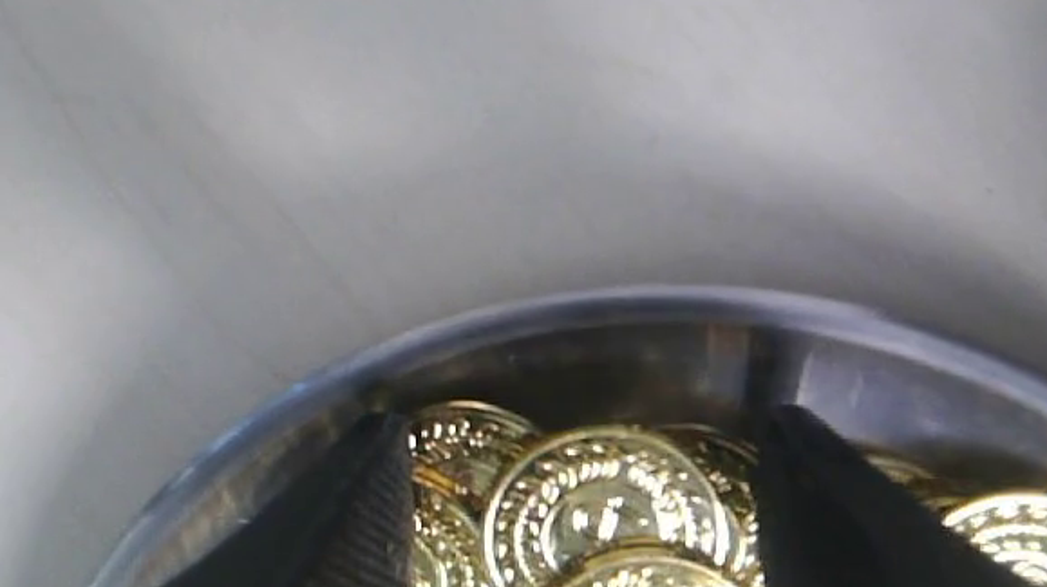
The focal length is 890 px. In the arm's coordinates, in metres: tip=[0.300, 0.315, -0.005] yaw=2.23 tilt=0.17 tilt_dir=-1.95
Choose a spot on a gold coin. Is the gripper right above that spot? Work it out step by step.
Gold coin: pixel (597, 506)
Spot straight below the gripper: (587, 479)
Offset right in the picture: about 0.002 m
Offset up in the picture: about -0.004 m
Picture right, in the arm's axes = (cos(yaw), sin(yaw)) = (cos(2.23), sin(2.23)) = (-0.612, 0.790)
Picture up, in the arm's axes = (-sin(yaw), cos(yaw)) = (-0.790, -0.612)
Move = offset right * picture right + offset up * picture up = 0.002 * (-0.612, 0.790) + (-0.004) * (-0.790, -0.612) = (0.002, 0.004) m
New position = tip + move = (0.300, 0.315) + (0.002, 0.004) = (0.302, 0.319) m
Length of the move = sqrt(0.002^2 + 0.004^2) = 0.004 m
Lined up (within 0.02 m)? 0.004 < 0.02, so yes
